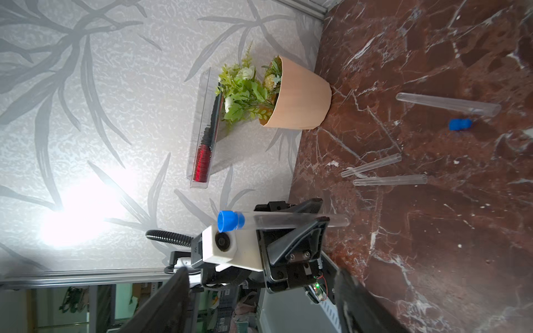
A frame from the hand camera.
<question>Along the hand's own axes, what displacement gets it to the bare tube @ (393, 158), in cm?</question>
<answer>right by 25.7 / down by 6.1 / forward by 27.5</answer>
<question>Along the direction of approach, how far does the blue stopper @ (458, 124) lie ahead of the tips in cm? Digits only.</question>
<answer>21.4</answer>
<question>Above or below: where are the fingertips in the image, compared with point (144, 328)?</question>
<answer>Above</answer>
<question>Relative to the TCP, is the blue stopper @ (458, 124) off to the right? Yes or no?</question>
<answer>Yes</answer>
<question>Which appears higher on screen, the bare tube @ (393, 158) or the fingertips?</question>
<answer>The bare tube @ (393, 158)</answer>
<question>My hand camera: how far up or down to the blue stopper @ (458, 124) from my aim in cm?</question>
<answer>up by 1.8</answer>
